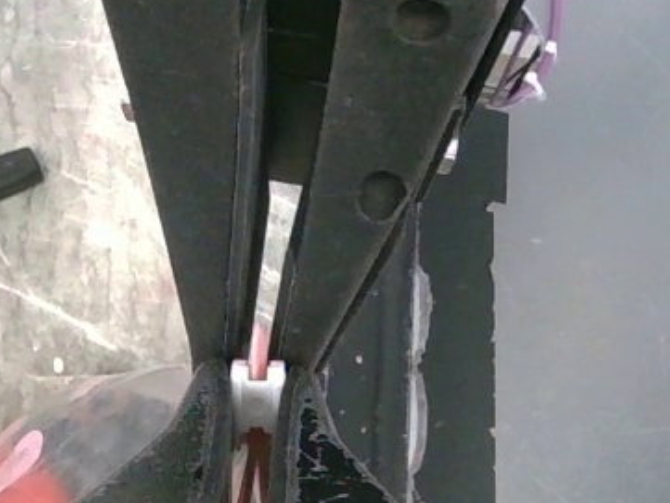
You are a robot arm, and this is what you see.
- Compare point (342,195) with point (633,208): which one is closer to the camera?
- Point (342,195)
- Need depth of point (188,314) from the camera.
- Roughly 0.147 meters
- Check if point (227,366) is closer to camera than point (132,34). Answer yes or no.
- No
